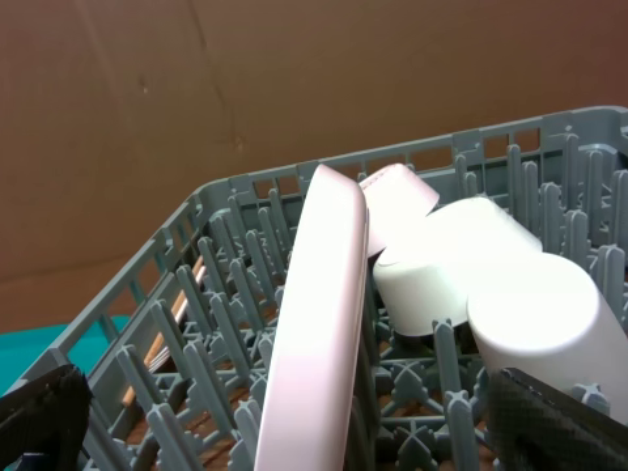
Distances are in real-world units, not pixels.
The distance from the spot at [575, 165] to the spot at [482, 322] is 14.2 inches.
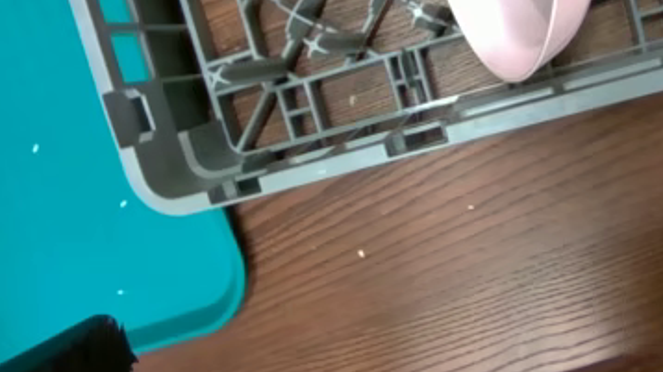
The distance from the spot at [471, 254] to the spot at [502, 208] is 1.4 inches.
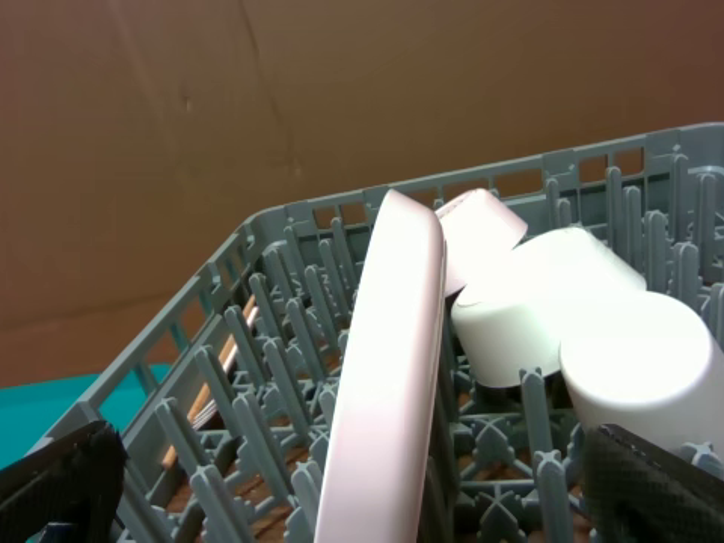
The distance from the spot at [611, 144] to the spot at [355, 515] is 19.2 inches.
